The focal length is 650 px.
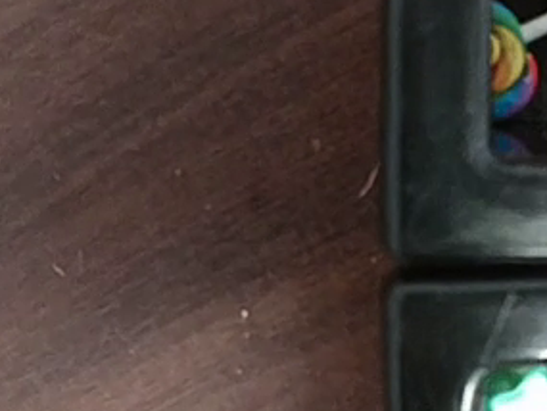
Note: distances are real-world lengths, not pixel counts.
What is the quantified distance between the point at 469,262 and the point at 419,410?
0.060 feet

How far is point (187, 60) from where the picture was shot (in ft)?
0.444

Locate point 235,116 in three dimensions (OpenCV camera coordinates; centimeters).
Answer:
(-0.8, -1.9, 13.6)

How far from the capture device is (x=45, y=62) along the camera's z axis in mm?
138

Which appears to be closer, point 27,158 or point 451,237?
point 451,237

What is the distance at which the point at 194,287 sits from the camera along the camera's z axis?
14.4cm

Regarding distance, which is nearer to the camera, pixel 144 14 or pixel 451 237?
pixel 451 237

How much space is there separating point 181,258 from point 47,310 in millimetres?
37

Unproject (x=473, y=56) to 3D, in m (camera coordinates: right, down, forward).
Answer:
(0.020, -0.016, 0.063)

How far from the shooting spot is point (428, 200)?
6.4 centimetres

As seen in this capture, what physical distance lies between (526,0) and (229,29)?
6.3 cm

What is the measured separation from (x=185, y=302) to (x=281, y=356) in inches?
0.98

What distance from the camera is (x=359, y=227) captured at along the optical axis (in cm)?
13.8

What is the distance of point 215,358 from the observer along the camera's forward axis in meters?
0.146

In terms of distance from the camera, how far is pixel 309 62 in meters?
0.133

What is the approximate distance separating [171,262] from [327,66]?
5.4 centimetres

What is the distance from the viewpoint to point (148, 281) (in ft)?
0.474

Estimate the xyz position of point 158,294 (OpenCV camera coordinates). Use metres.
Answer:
(-0.026, 0.020, 0.145)

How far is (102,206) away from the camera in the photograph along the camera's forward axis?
5.61 inches

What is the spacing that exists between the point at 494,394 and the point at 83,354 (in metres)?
0.095

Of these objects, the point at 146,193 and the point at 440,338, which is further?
the point at 146,193
